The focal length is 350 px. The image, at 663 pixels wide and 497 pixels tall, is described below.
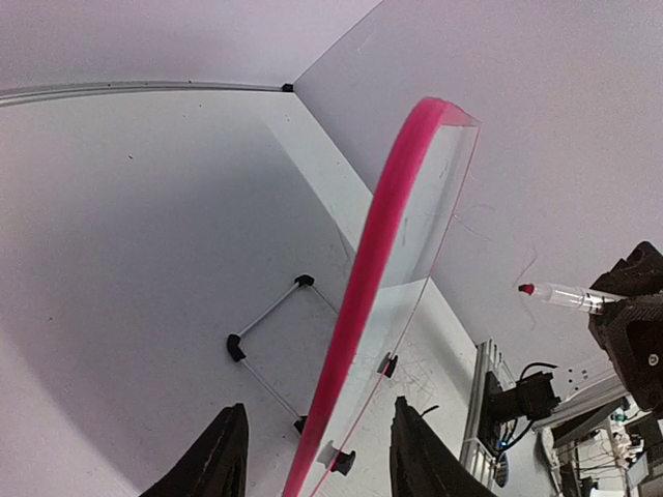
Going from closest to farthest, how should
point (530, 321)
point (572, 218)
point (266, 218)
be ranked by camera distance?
point (266, 218) → point (572, 218) → point (530, 321)

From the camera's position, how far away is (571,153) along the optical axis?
55.2 cm

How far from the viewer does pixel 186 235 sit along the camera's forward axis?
33.4 centimetres

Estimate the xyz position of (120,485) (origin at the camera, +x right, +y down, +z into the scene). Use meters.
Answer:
(-0.137, 0.165, 0.172)

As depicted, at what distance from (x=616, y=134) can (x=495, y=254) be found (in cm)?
36.3

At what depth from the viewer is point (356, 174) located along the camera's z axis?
28.40 inches

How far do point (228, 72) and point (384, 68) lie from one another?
1.045ft

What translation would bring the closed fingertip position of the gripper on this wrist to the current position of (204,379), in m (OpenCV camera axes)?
(-0.099, 0.063, 0.175)

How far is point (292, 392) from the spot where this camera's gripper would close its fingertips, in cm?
25.3

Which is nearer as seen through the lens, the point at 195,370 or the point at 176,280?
the point at 195,370

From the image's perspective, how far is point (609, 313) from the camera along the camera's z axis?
0.384 ft

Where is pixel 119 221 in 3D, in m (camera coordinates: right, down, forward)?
(-0.183, -0.019, 0.282)

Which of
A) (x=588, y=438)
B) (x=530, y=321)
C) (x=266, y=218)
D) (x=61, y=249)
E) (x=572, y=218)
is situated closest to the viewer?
(x=61, y=249)

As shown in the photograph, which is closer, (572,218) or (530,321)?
(572,218)

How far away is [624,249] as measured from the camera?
1.793ft

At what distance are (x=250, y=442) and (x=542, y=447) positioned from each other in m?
0.898

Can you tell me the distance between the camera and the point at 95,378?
203mm

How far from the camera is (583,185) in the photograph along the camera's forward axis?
0.558 m

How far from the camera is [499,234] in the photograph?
66.4 cm

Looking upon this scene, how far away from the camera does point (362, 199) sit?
26.52 inches

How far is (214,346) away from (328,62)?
2.105 feet

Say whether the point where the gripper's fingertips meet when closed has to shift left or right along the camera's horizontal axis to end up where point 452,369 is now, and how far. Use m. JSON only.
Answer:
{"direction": "right", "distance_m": 0.238}

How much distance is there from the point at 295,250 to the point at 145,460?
306 millimetres

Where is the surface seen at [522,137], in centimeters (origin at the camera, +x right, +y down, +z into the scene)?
(38.7, -20.3, 58.7)

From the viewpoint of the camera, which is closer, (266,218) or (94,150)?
(94,150)

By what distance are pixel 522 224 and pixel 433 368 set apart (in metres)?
0.343

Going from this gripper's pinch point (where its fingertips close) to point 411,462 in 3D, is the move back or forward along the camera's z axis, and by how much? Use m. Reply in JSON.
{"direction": "back", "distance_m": 0.020}
